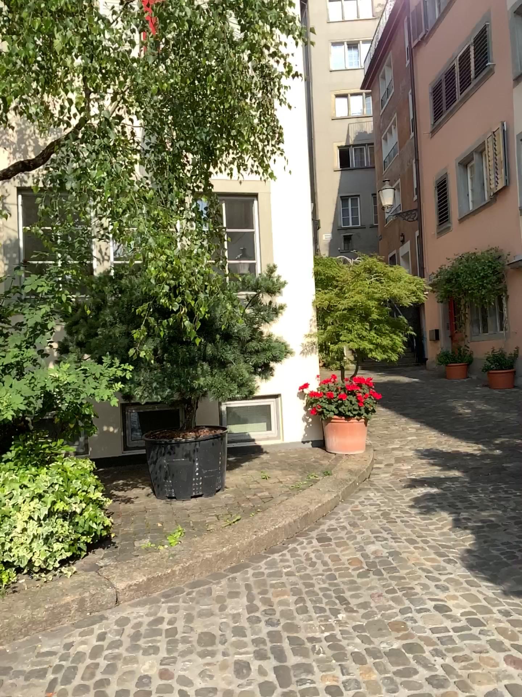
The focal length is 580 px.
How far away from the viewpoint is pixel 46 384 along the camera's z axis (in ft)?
12.1

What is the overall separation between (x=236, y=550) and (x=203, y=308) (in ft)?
5.22

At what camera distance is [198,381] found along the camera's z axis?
4551 mm

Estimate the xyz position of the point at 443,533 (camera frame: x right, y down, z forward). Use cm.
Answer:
(126, 130, 403)

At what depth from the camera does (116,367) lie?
13.7ft

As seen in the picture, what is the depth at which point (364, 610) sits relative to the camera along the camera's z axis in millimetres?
2951

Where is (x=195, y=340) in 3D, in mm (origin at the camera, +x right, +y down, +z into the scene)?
(-517, -48, 4531)

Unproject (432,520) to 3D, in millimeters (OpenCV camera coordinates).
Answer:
(1264, 1287, 4312)

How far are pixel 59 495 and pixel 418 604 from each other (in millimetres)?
2114

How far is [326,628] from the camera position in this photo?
9.13 ft

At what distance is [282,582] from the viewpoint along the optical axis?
3.34 m

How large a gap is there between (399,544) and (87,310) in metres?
2.81

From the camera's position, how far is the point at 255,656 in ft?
8.45

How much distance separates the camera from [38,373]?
369cm

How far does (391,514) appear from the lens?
4.47 meters
